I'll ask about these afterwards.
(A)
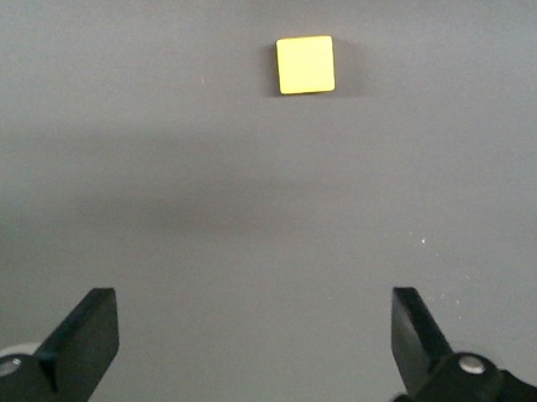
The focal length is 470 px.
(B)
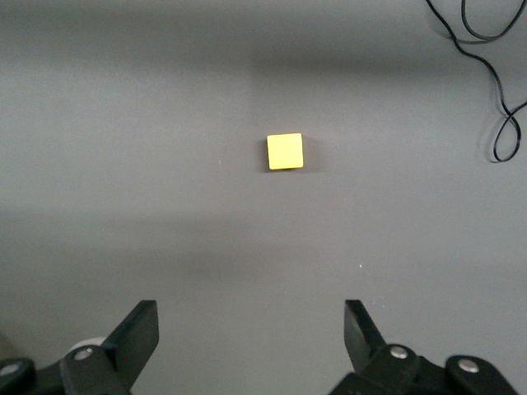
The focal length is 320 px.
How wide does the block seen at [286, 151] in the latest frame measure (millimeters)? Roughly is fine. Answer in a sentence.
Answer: I'd put it at 51 mm.
